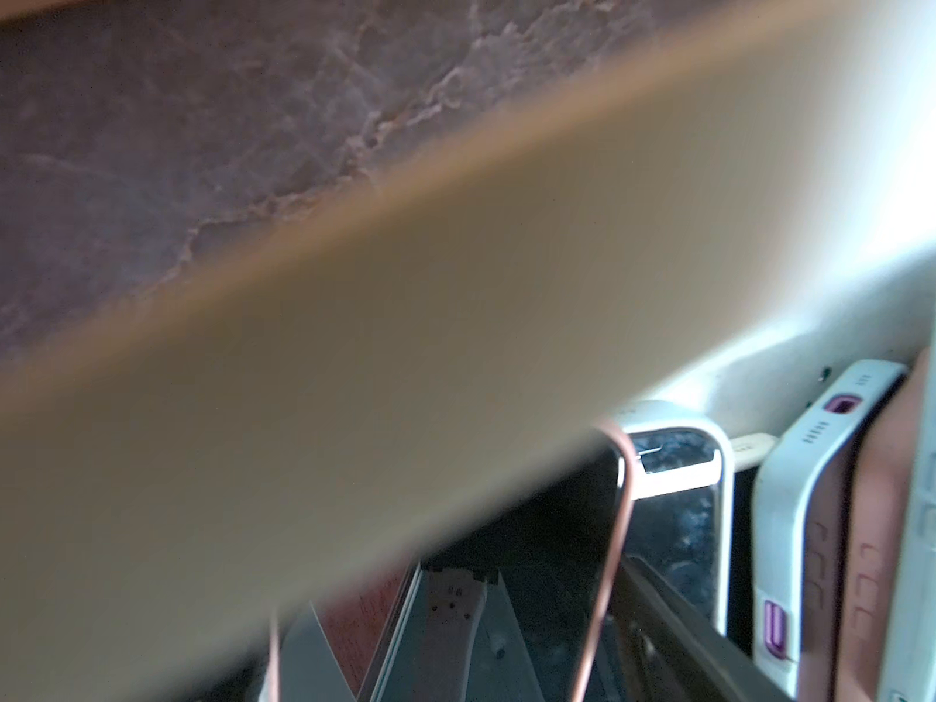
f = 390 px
Operator: distance gripper fingertips→the pink-cased phone at 887,442?
A. 179mm
B. 74mm
C. 115mm
D. 47mm
Robot: C
Operator: Figure out if the end effector must move up or down in its own image frame to point at the white-edged phone at 680,530.
A. down
B. up
Robot: B
Operator: What's the sideways correction so the jaws line up with the white-edged phone at 680,530?
A. 56mm left
B. 56mm right
Robot: B
